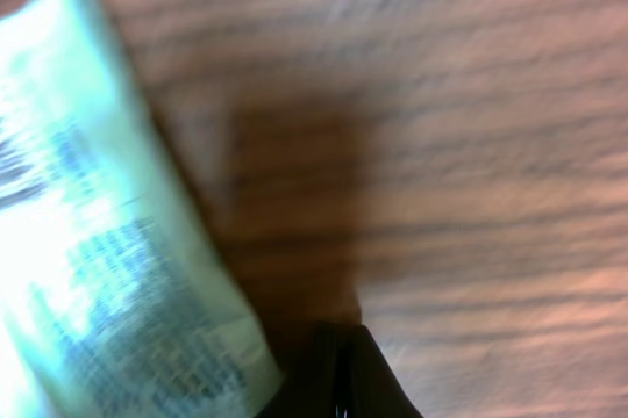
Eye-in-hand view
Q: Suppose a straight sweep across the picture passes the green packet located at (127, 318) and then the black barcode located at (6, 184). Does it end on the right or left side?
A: left
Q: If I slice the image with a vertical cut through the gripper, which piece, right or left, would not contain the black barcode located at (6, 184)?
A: right
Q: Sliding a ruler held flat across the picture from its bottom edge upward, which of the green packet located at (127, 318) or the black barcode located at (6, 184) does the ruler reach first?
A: the green packet
